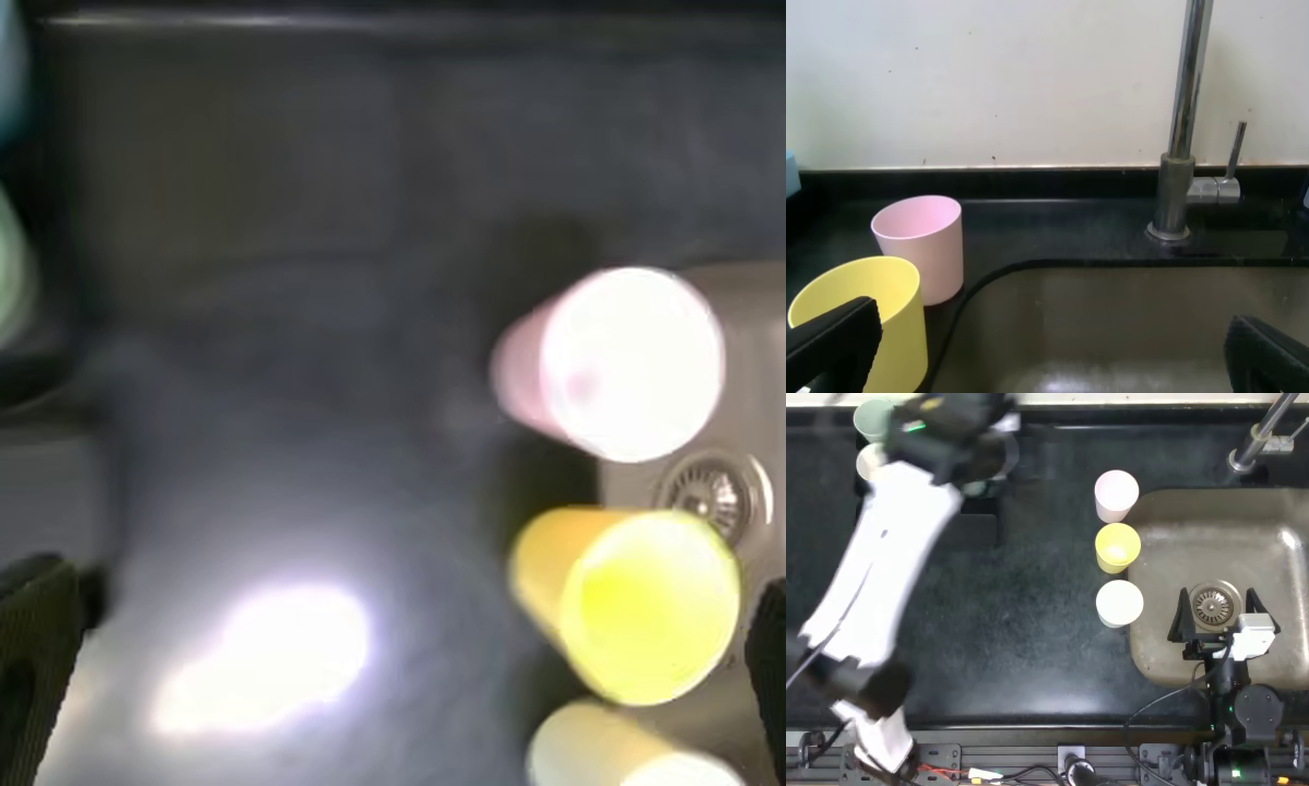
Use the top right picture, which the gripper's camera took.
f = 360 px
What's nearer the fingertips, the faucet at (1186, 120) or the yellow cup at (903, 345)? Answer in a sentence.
Weighing the faucet at (1186, 120) against the yellow cup at (903, 345), the one closer to the hand is the yellow cup.
